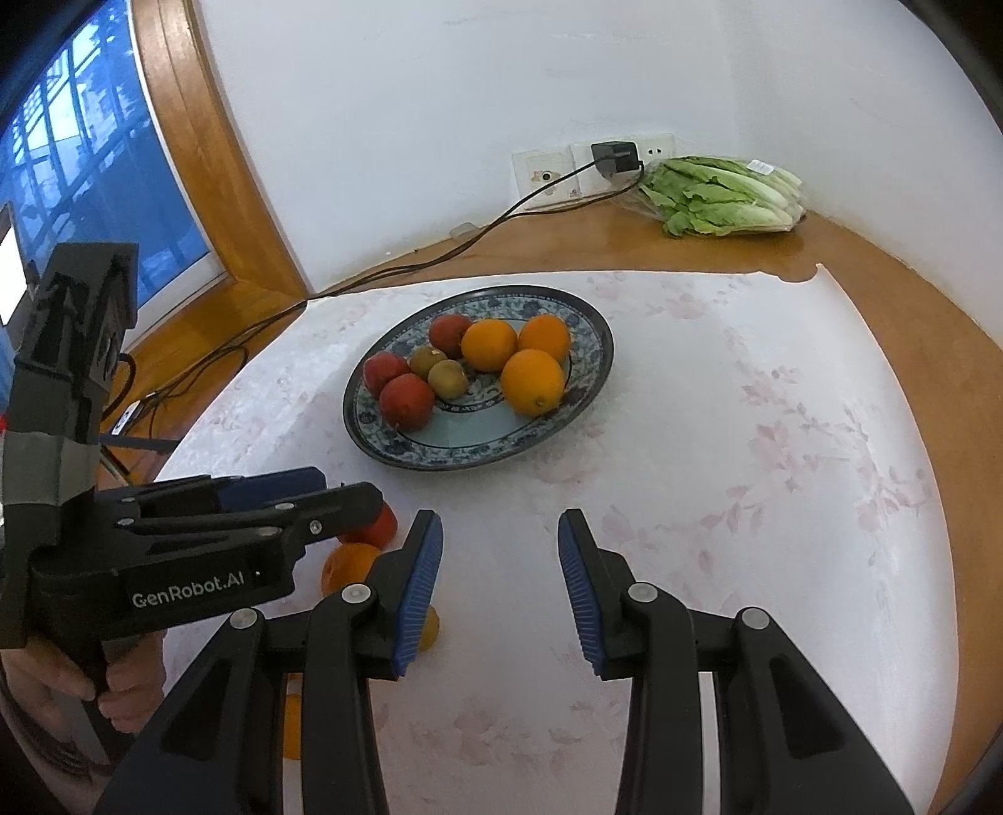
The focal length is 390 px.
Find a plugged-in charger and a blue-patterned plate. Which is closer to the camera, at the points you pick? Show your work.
Plugged-in charger: at (614, 157), depth ≈ 39.7 cm
Blue-patterned plate: at (471, 431), depth ≈ 21.6 cm
Depths: 21.6 < 39.7
Closer: blue-patterned plate
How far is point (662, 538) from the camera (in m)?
0.151
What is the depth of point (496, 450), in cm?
19.4
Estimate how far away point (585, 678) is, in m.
0.120
